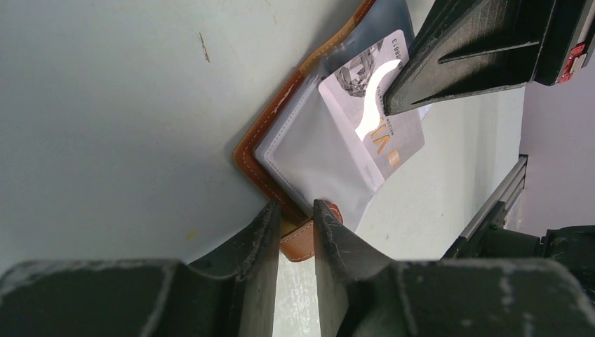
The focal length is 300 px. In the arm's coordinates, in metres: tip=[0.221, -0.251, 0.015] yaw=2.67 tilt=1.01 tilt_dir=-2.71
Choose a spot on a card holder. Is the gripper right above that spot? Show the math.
Card holder: pixel (381, 17)
Going straight down, the gripper lands at: (295, 205)
Error right in the picture ≈ 0.060 m
Error up in the picture ≈ 0.099 m
Picture right, in the arm's axes = (cos(yaw), sin(yaw)) = (cos(2.67), sin(2.67)) = (-0.891, 0.454)
Picture up, in the arm's axes = (-sin(yaw), cos(yaw)) = (-0.454, -0.891)
Move = error right × picture right + error up × picture up = 0.060 × (-0.891, 0.454) + 0.099 × (-0.454, -0.891) = (-0.098, -0.061) m
Target = tip + move = (0.221, -0.251) + (-0.098, -0.061) = (0.123, -0.312) m
Length of the move = √((-0.098)² + (-0.061)²) = 0.115 m
Lined up (within 0.02 m)? 0.115 ≥ 0.02, so no
